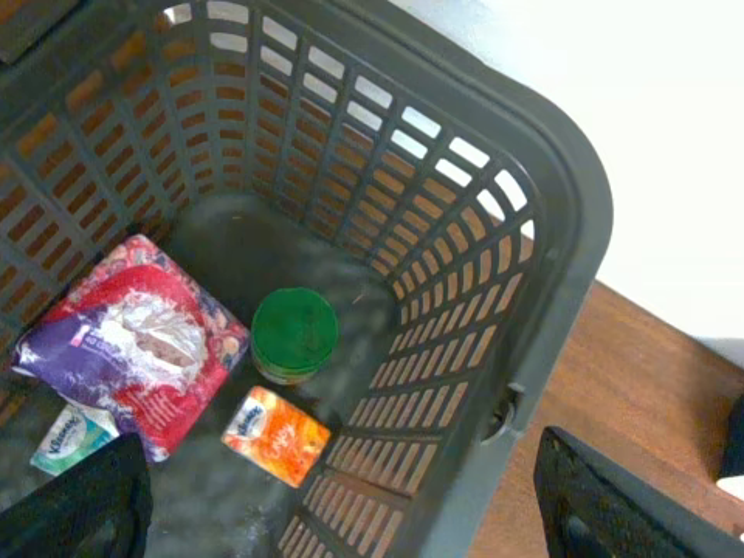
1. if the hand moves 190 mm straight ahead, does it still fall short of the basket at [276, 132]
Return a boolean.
true
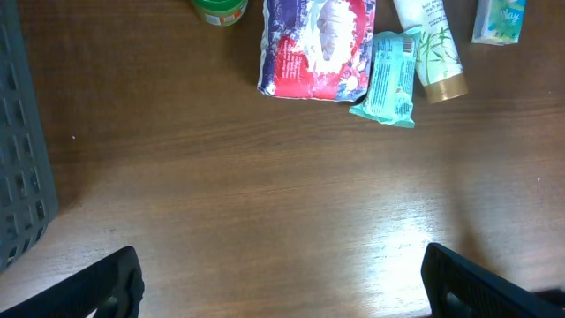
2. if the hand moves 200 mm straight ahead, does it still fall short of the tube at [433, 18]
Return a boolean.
true
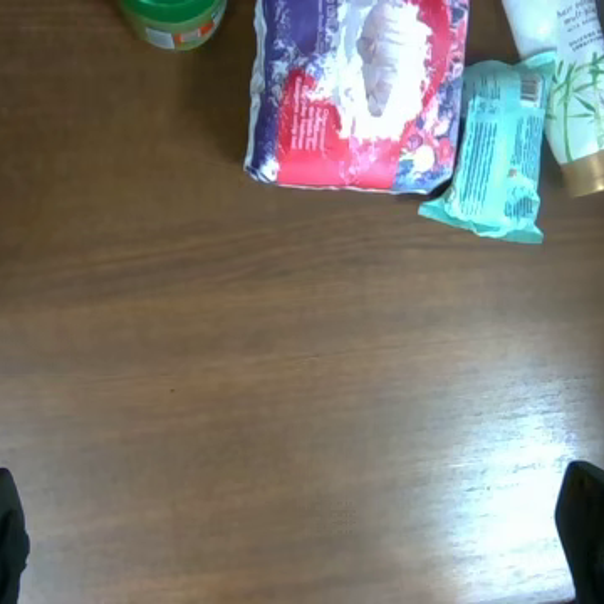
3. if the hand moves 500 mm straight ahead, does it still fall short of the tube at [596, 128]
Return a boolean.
false
